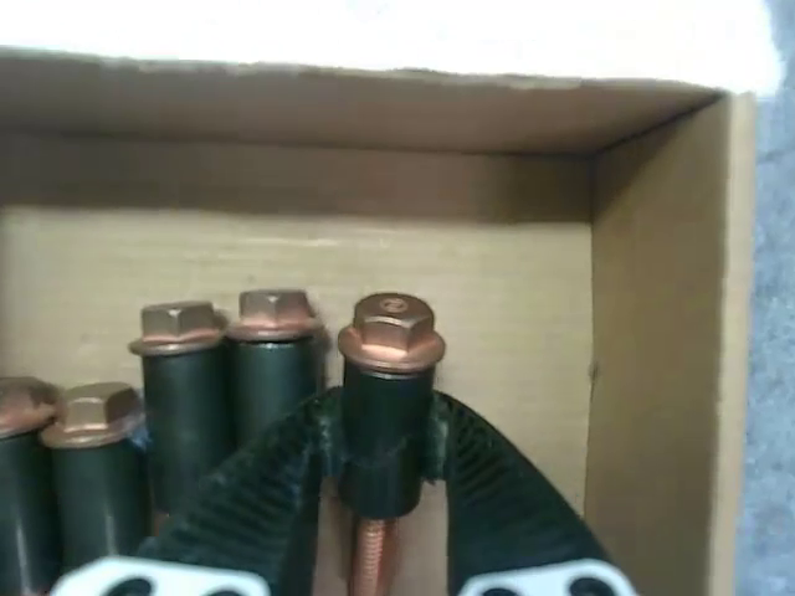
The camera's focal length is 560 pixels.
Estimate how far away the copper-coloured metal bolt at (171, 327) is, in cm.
10.8
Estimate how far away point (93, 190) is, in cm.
13.0
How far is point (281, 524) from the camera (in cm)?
8.4
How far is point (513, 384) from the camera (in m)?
0.14
